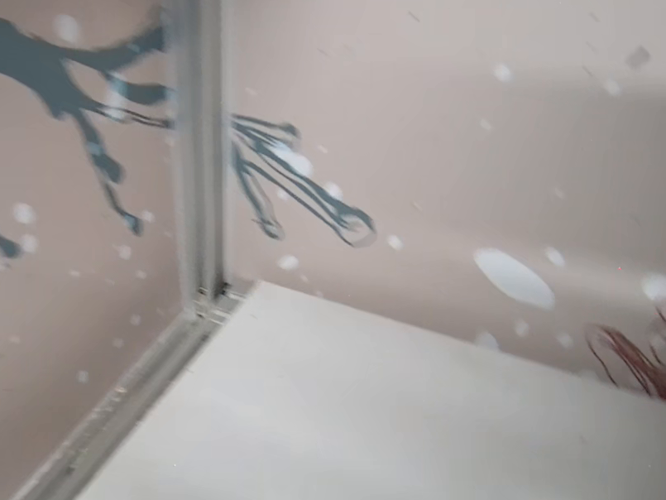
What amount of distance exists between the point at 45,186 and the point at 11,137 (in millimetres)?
43

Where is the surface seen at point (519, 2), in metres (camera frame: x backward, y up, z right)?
(-0.436, 0.146, 0.111)

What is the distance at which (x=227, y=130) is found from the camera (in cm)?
52.3

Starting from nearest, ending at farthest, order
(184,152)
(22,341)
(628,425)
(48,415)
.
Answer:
(22,341), (48,415), (628,425), (184,152)

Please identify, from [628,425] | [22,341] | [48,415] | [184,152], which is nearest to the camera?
[22,341]

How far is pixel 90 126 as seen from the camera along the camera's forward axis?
381mm

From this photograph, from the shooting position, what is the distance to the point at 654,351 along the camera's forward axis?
0.498 meters

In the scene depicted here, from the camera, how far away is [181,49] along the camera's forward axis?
463 mm

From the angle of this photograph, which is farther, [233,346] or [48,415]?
[233,346]

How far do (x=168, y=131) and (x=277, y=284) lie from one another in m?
0.180

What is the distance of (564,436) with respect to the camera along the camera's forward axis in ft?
1.406

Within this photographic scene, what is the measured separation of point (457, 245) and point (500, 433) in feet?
0.491

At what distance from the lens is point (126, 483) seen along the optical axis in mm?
336

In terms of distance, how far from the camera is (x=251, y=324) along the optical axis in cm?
49.5

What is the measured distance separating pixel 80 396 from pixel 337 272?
0.853ft

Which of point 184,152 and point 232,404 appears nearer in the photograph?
point 232,404

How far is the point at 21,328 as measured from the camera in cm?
34.4

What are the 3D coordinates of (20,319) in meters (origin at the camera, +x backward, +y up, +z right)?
(-0.340, -0.042, -0.212)

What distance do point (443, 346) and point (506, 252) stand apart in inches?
3.29

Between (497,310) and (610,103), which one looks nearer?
(610,103)

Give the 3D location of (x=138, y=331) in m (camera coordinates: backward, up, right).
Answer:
(-0.492, -0.069, -0.180)

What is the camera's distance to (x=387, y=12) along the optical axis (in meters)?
0.456
